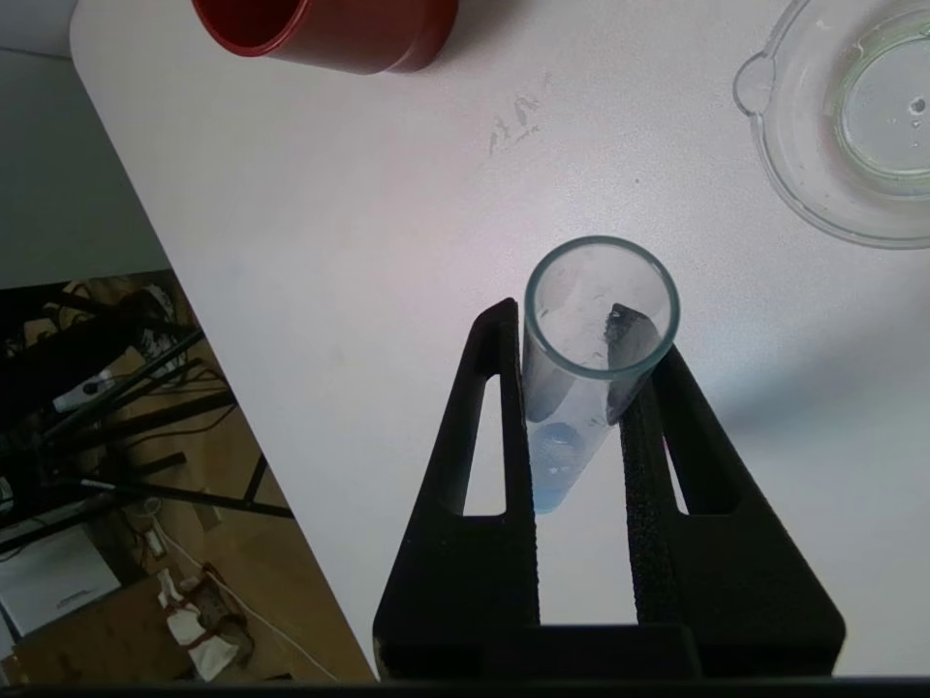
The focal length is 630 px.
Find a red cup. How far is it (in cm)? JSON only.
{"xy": [327, 34], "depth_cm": 24.2}
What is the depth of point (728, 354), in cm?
25.8
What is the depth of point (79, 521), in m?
2.234
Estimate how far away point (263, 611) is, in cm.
197.9
